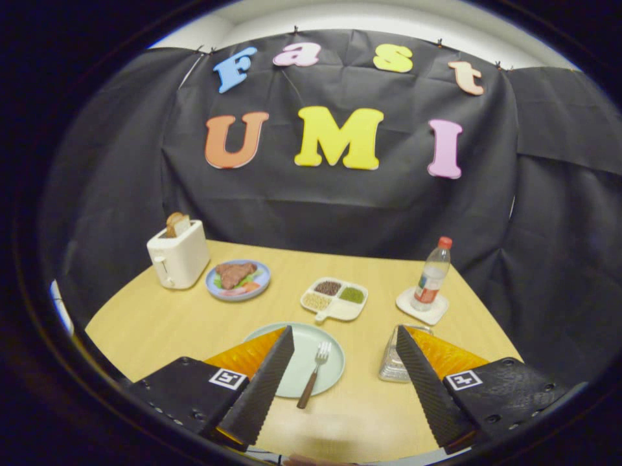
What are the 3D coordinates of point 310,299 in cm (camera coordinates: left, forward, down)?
(0.8, 51.7, 19.6)

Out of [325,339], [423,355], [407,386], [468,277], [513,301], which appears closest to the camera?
[423,355]

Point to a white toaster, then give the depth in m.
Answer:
(179, 259), 0.476 m

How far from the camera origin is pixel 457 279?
0.585 meters

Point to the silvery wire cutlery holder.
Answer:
[391, 366]

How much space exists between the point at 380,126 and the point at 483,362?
0.887m

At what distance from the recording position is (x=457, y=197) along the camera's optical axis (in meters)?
0.732

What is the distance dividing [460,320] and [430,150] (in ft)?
2.436

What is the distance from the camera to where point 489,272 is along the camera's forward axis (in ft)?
2.436

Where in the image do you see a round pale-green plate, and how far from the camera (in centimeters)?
(311,356), 33.9 centimeters

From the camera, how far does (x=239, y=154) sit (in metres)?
0.802

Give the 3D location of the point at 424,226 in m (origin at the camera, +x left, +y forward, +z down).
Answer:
(-0.484, 0.803, -0.033)

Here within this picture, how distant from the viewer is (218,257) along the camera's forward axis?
733 mm

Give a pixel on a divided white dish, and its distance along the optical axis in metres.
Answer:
[334,299], 0.516 metres

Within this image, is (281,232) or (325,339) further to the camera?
(281,232)

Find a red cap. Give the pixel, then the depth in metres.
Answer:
[446, 243], 0.391 metres

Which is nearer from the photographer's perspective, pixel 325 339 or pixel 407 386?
pixel 407 386

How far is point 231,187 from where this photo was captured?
2.799ft

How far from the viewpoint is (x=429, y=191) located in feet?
2.469

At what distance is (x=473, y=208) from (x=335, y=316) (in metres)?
0.795

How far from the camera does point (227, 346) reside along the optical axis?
0.352m

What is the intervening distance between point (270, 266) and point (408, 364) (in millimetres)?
645

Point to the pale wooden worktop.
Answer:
(153, 323)
